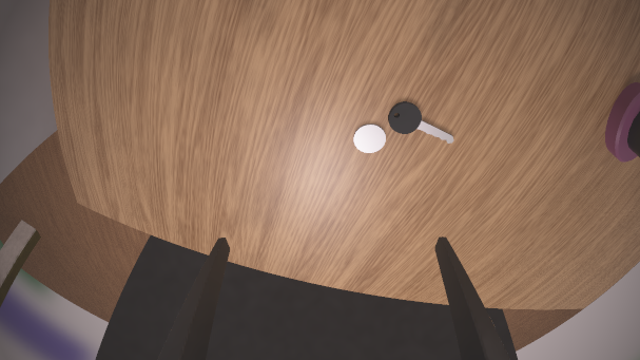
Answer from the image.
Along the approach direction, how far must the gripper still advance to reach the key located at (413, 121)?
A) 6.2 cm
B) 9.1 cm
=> B
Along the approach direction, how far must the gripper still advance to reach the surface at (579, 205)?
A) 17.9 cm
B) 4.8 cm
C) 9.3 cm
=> C
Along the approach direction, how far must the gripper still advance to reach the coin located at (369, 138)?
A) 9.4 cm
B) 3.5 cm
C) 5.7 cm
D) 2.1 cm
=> A
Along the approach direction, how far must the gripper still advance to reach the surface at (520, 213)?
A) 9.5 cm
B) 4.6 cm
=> A
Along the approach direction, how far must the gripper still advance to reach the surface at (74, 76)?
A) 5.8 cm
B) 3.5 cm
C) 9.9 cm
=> C
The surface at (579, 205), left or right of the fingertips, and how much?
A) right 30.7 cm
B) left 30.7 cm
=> A
